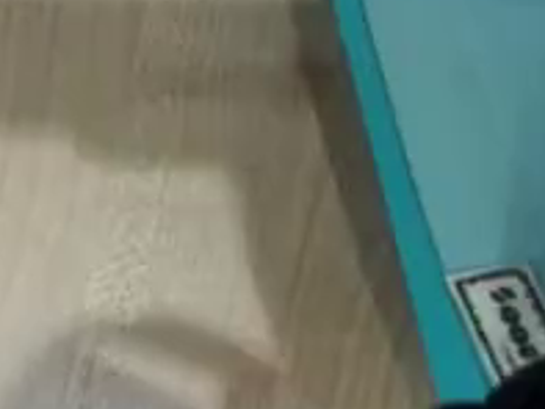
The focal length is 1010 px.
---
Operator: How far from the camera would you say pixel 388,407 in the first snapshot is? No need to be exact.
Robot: around 24 centimetres
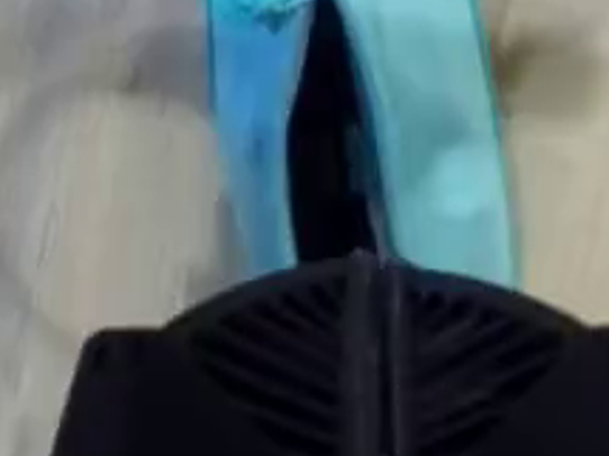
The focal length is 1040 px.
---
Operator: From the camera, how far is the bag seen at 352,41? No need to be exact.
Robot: around 27 centimetres
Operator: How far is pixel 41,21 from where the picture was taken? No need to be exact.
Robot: around 36 centimetres
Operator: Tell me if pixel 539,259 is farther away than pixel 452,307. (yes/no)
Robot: yes
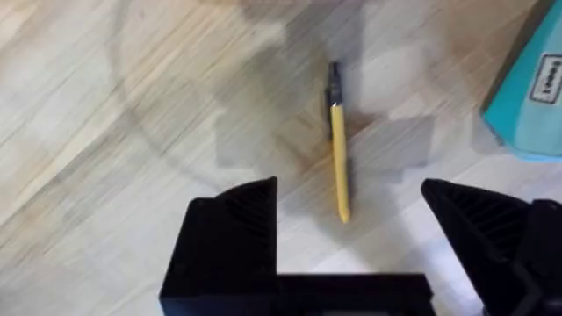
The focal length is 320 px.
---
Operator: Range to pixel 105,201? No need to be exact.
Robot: around 29 centimetres
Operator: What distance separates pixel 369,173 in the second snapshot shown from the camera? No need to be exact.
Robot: around 28 centimetres
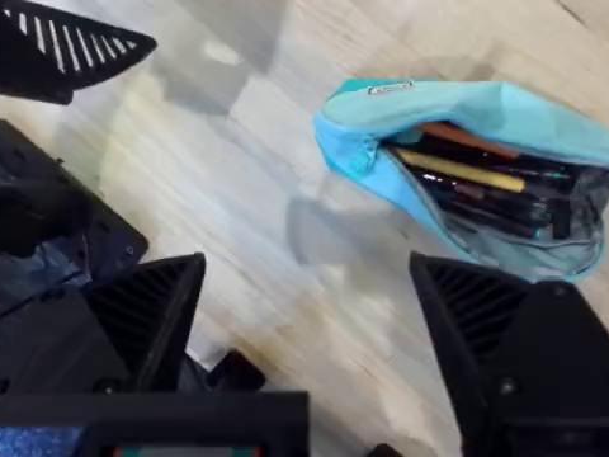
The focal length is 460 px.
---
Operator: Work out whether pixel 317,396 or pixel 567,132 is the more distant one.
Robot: pixel 317,396
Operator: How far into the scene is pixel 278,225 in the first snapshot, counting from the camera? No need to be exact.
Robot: around 24 centimetres
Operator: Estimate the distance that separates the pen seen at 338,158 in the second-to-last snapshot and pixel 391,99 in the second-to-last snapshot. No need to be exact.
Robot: around 7 centimetres
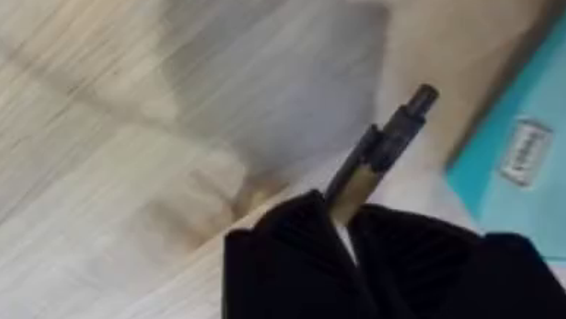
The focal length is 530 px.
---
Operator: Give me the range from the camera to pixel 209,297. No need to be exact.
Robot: around 36 centimetres
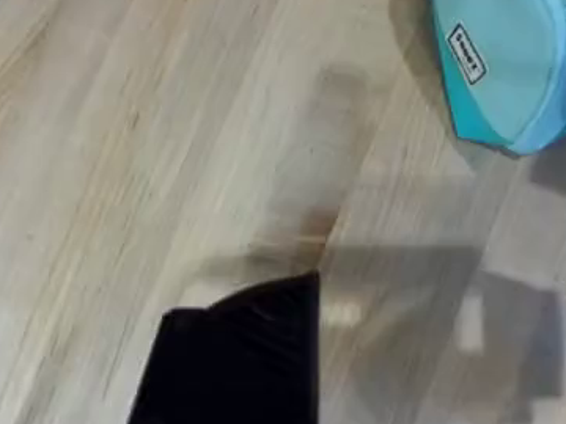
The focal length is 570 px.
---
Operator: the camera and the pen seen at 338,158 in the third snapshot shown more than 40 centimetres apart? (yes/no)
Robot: no
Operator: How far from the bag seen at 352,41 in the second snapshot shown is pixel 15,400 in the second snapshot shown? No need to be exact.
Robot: around 21 centimetres
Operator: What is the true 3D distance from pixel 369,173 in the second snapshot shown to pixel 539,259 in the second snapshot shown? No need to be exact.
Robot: around 12 centimetres
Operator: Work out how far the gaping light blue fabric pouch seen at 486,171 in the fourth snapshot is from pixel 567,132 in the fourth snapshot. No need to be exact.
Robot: around 6 centimetres
